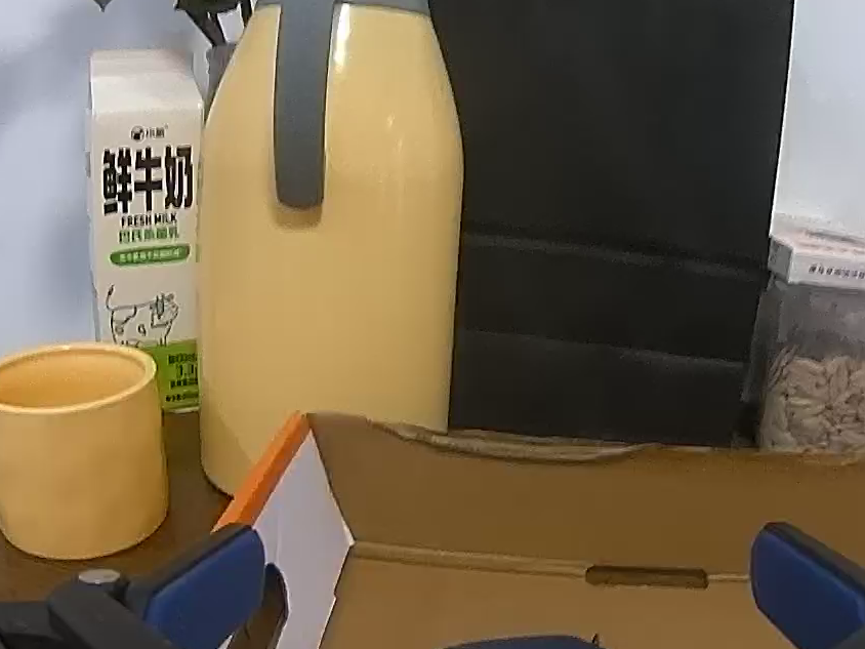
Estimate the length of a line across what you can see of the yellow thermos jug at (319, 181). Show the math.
Real size ~ 12.8 cm
Opposite edges: (202, 176), (460, 189)
Apparent size = sqrt((460 - 202)**2 + (189 - 176)**2) = 258 px
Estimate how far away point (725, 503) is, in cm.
33.7
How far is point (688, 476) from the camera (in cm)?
33.2
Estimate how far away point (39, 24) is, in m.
0.558
